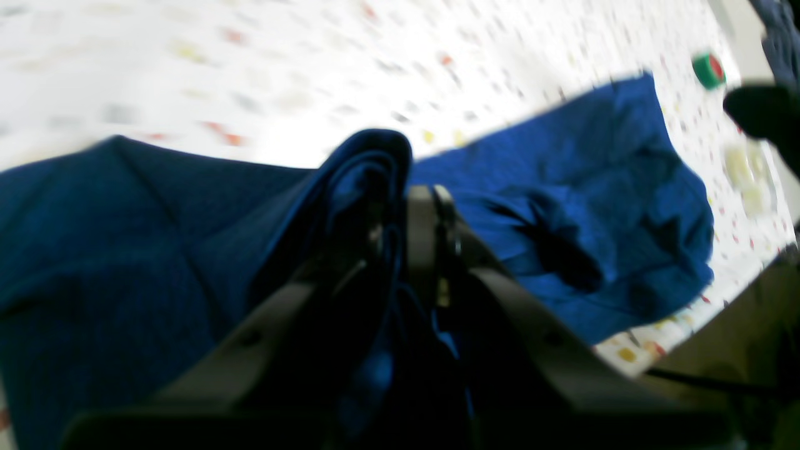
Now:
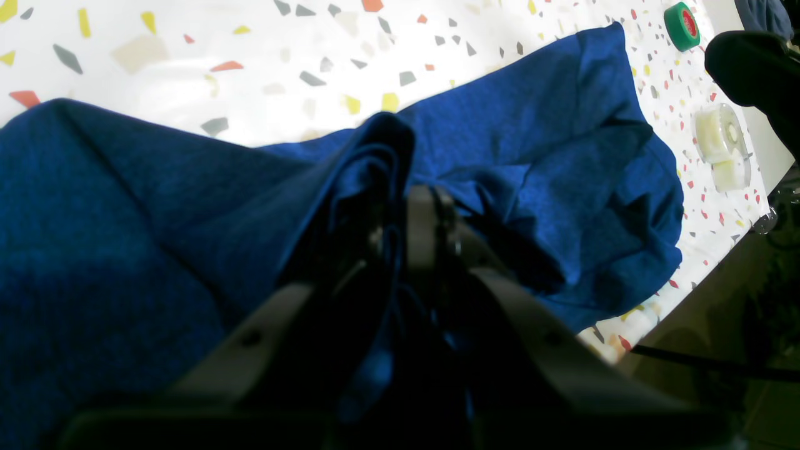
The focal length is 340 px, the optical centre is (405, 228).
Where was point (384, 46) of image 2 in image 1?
[453, 91]
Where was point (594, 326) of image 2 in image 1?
[628, 331]
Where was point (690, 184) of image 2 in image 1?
[721, 209]
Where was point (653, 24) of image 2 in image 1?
[681, 66]
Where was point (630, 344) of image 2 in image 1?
[664, 350]
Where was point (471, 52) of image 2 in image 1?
[521, 96]
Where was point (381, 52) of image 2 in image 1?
[450, 96]
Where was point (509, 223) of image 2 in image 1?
[556, 230]
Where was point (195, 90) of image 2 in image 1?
[322, 126]
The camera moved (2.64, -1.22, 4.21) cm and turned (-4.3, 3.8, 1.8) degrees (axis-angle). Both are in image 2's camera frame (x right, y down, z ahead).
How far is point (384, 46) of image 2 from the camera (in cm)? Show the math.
In image 1: (453, 91)
Lens distortion: small
Corrected for the turn = (453, 91) rotated by (4.3, -3.8, -1.8) degrees = (427, 60)
Disparity in x = 427 - 384 = 43 px
Pixels from centre = 427 - 405 = 22 px
Depth = (focal length × move right - pixels from centre × move ahead) / disparity = (340 × 2.64 - 22 × 4.21) / 43 = (897.6 - 92.62) / 43 = 804.98 / 43 = 18.7 cm
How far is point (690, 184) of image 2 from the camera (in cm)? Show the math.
In image 1: (721, 209)
Lens distortion: small
Corrected for the turn = (721, 209) rotated by (4.3, -3.8, -1.8) degrees = (682, 176)
Disparity in x = 682 - 690 = -8 px, too small to triangulate
Estimated depth ≈ 35.8 cm
